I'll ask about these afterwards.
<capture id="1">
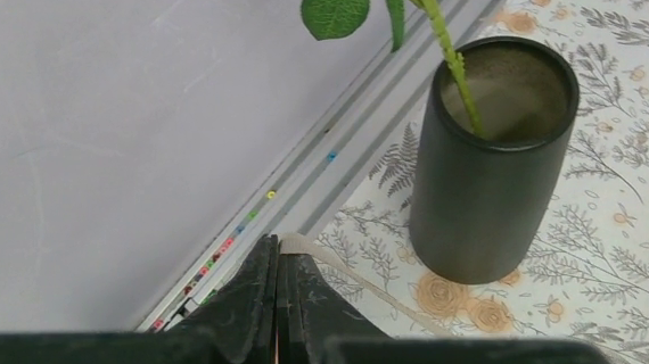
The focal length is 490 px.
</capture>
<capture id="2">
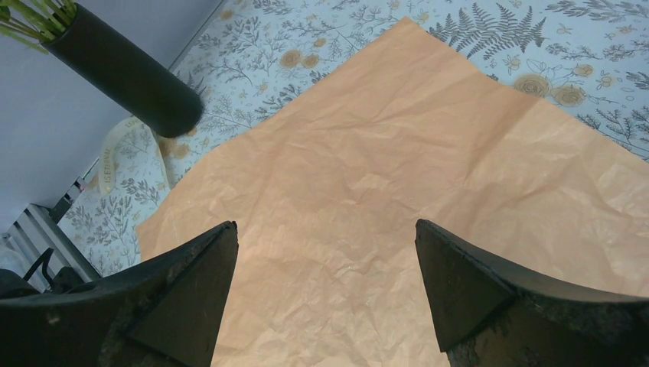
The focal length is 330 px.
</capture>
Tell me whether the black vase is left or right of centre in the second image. Left
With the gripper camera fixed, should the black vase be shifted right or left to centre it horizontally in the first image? Left
